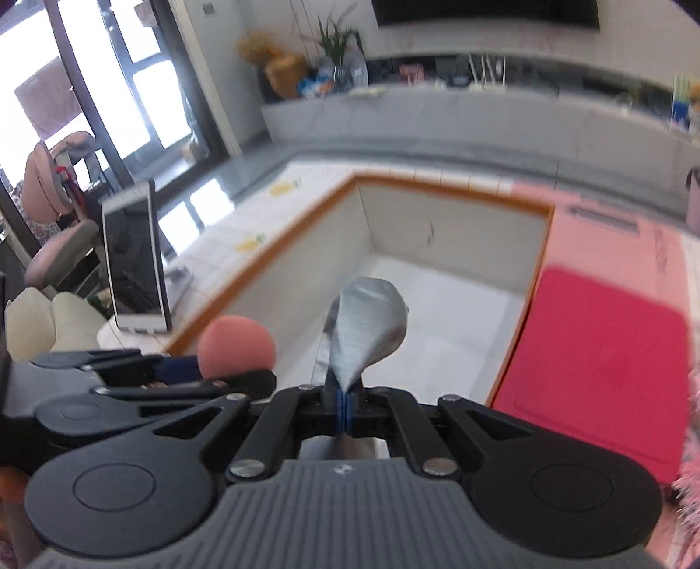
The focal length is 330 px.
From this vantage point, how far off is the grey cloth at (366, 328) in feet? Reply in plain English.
The camera is separated from the grey cloth at (366, 328) by 0.4 feet.
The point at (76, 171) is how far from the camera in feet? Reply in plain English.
The distance from the camera to the point at (76, 171) is 3.9 feet.
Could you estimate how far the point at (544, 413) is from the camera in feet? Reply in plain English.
Measured from the camera, the point at (544, 413) is 0.4 feet away.
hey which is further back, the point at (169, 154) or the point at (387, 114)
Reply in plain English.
Comparing the point at (169, 154) with the point at (387, 114), the object at greater depth is the point at (169, 154).
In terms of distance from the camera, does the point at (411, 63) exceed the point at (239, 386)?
Yes
